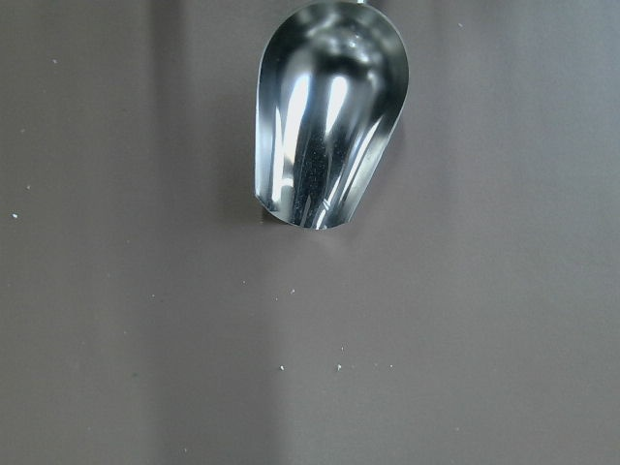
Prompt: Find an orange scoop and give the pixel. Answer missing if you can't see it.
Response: missing

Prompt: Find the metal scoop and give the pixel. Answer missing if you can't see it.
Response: (330,125)

